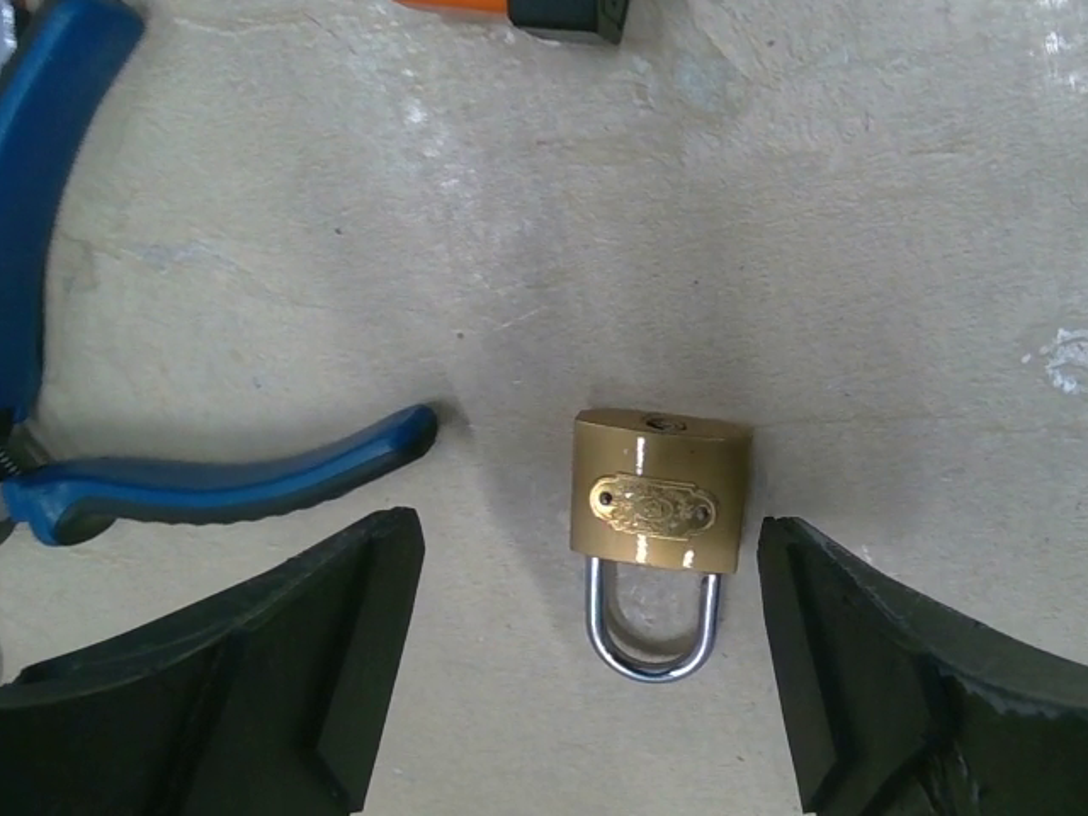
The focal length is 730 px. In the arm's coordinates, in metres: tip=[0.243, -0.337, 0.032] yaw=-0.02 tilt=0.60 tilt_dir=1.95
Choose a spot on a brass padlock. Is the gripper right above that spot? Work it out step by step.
Brass padlock: at (662, 463)
Going straight down, the gripper lands at: (598, 518)
Offset right in the picture ≈ 0.014 m
Offset up in the picture ≈ 0.013 m
Picture right, in the arm's axes = (cos(yaw), sin(yaw)) = (cos(-0.02), sin(-0.02)) = (1.000, -0.020)
Picture up, in the arm's axes = (-sin(yaw), cos(yaw)) = (0.020, 1.000)
Move = offset right × picture right + offset up × picture up = 0.014 × (1.000, -0.020) + 0.013 × (0.020, 1.000) = (0.014, 0.013) m
Goal = tip + move = (0.243, -0.337) + (0.014, 0.013) = (0.257, -0.324) m
Length of the move = √(0.014² + 0.013²) = 0.019 m
Lined up (within 0.02 m)? 0.019 < 0.02, so yes
